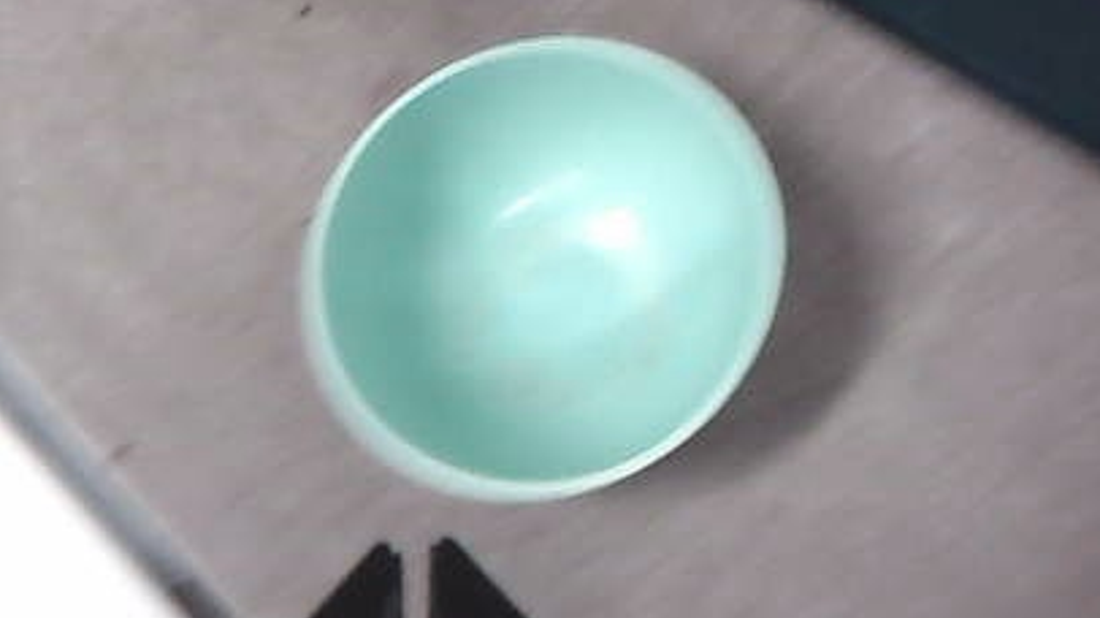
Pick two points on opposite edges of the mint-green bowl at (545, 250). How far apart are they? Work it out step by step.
True span ≈ 12.8 cm
Edges: (319, 380), (765, 157)
Span in pixels = √((765 − 319)² + (380 − 157)²) = 499 px
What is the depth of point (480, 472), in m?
0.322
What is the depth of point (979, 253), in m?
0.333
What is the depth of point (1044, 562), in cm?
30.6
